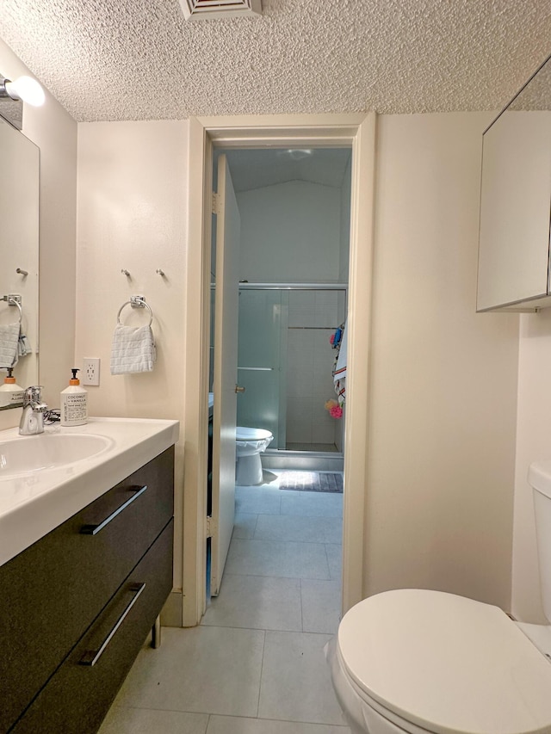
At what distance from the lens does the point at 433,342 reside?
130 cm

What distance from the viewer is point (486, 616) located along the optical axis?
84cm

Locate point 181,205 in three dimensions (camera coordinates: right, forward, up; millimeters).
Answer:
(-387, 1332, 665)

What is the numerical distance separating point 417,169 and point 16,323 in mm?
1588

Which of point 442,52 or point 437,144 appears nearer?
point 442,52

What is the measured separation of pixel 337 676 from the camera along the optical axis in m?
0.74

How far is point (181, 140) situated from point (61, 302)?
2.68ft

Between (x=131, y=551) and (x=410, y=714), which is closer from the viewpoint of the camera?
(x=410, y=714)

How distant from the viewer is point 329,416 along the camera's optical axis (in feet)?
12.2

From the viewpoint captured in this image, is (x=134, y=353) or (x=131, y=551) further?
(x=134, y=353)

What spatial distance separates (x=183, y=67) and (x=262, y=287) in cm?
241

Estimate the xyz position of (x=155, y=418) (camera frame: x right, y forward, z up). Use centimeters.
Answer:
(-51, 136, -22)

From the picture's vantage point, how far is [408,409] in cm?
131

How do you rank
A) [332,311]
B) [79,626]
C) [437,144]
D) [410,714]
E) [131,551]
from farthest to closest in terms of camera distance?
[332,311], [437,144], [131,551], [79,626], [410,714]

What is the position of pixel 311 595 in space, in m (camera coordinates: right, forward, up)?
(0.17, 1.55, -1.10)

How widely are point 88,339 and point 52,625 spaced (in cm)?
103

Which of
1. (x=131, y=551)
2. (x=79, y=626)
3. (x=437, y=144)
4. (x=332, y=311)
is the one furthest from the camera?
(x=332, y=311)

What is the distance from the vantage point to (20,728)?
1.85 feet

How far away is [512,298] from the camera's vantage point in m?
1.03

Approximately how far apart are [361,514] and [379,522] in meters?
0.09

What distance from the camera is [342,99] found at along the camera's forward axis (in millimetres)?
1200

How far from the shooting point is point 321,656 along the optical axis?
1.24 m

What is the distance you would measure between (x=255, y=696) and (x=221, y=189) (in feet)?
6.41
